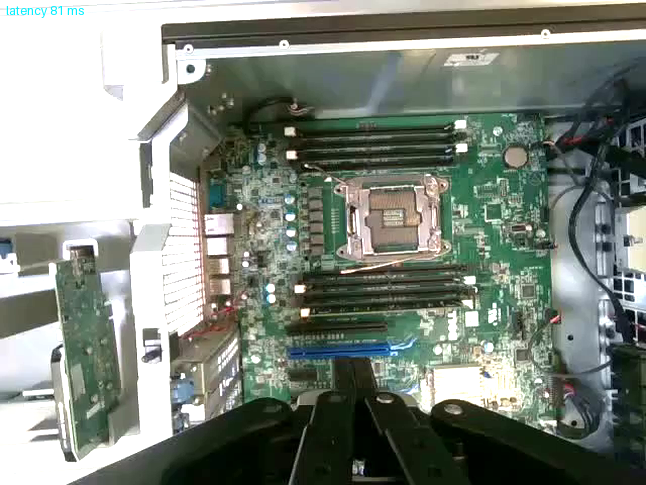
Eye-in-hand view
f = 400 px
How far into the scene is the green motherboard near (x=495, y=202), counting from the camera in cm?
35.8 cm
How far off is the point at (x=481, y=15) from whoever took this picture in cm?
21.1 cm
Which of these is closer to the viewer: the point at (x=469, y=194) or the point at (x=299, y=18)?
the point at (x=299, y=18)
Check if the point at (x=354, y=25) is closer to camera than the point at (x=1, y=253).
yes
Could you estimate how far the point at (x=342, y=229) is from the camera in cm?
35.6 cm
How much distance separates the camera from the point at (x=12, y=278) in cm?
36.9 cm
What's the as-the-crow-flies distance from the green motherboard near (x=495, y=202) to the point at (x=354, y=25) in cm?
21.8 cm
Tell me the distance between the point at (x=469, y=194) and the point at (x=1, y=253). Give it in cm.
40.3 cm
